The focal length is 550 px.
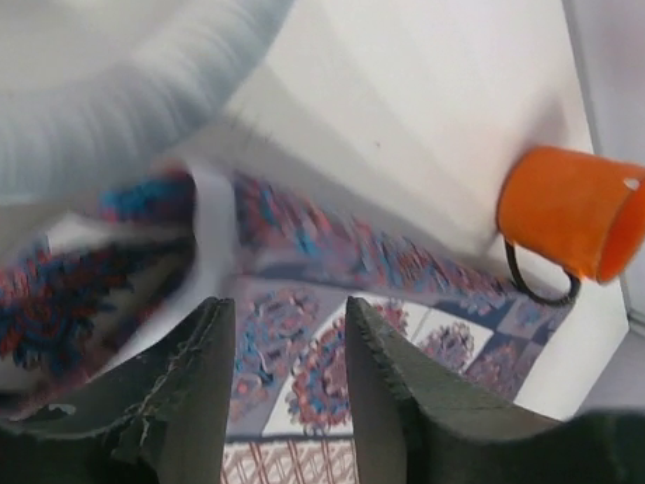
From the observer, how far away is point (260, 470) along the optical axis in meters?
0.362

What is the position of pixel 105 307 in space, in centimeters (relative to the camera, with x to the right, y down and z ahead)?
(-9.1, 2.8, 22.6)

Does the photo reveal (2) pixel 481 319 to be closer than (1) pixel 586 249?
No

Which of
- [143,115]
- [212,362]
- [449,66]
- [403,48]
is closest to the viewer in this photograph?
[212,362]

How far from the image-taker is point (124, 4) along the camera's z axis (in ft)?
0.590

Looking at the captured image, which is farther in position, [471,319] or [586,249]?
[471,319]

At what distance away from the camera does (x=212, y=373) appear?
110mm

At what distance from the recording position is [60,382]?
22.4 cm

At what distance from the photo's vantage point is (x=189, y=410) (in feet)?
0.289

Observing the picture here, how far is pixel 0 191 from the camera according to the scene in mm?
154

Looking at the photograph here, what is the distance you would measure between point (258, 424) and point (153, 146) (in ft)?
0.713

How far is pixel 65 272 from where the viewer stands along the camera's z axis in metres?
0.211

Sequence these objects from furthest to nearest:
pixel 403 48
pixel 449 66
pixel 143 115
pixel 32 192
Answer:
pixel 449 66, pixel 403 48, pixel 143 115, pixel 32 192

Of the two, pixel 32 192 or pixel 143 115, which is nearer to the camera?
pixel 32 192

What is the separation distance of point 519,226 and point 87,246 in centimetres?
33.1

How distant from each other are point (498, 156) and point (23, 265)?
1.097 ft

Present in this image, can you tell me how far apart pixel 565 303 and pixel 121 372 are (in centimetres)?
39.5

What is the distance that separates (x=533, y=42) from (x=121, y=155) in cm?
32.1

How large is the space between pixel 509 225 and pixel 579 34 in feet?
0.507

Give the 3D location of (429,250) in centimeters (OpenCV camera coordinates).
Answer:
(7.6, 0.6, 40.1)

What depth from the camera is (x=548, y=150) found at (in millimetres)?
437

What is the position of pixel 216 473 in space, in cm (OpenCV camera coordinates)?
(-2.3, 5.0, 11.7)

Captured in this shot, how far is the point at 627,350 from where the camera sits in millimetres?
928
